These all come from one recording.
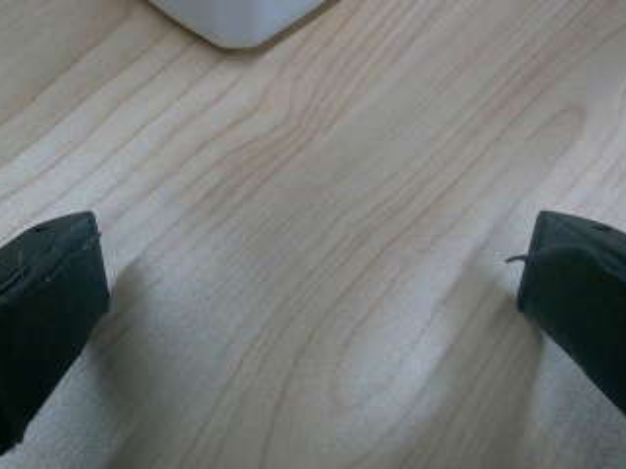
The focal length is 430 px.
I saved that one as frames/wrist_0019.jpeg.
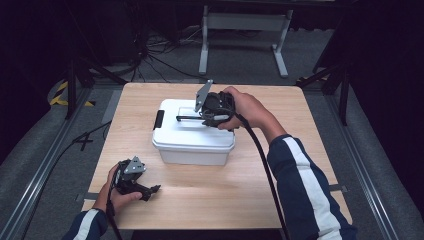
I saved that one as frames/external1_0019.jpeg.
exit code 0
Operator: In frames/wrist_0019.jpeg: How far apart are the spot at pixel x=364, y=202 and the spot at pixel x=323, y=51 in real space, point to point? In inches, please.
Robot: 2.1 inches
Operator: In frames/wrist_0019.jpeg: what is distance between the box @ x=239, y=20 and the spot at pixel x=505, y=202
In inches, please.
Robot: 3.5 inches
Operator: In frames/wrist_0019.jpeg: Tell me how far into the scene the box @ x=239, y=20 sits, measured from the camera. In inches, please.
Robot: 4.7 inches
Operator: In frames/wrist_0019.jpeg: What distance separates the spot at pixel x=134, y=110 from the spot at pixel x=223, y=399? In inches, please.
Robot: 3.4 inches
